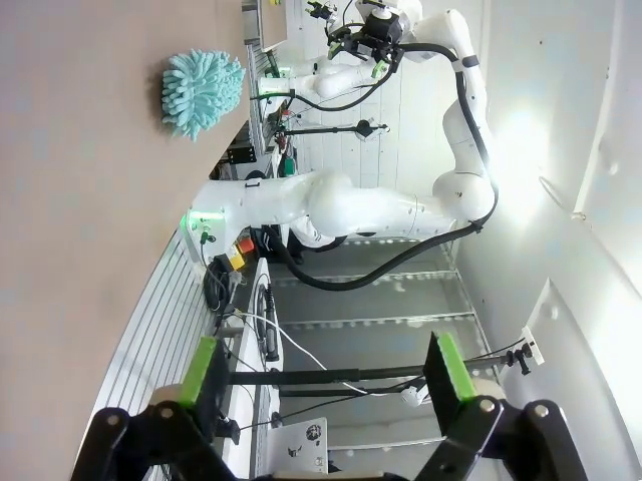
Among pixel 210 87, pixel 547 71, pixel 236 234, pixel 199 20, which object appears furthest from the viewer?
pixel 547 71

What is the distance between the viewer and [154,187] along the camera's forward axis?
387mm

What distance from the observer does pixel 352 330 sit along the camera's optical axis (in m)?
3.219

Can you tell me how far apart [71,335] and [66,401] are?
0.052m

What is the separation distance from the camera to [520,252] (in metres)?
2.424

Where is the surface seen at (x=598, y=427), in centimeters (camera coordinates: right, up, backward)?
(158.3, -103.7, -144.5)

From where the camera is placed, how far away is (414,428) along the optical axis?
2303 millimetres

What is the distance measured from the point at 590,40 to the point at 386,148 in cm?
194.3

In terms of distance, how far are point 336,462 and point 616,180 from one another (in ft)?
7.947

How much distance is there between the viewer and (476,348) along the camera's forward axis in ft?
9.623

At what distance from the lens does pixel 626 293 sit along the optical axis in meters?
1.354

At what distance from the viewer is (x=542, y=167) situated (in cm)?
207.9

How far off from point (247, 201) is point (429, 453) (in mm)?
2225

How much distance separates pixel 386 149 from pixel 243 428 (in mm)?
2715

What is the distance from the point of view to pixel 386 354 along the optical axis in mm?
3004

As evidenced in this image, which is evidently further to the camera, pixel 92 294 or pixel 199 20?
pixel 199 20

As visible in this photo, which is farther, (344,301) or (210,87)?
(344,301)

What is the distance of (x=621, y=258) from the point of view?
140.1cm

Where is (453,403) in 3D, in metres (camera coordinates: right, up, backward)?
(0.041, -0.049, -0.101)

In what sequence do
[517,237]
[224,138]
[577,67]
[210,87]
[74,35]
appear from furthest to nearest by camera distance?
1. [517,237]
2. [577,67]
3. [224,138]
4. [210,87]
5. [74,35]

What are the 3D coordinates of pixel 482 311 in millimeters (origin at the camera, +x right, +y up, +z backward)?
(1482, -601, -3089)

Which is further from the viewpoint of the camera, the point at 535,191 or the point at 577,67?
the point at 535,191

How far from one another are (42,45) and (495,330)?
10.717 ft
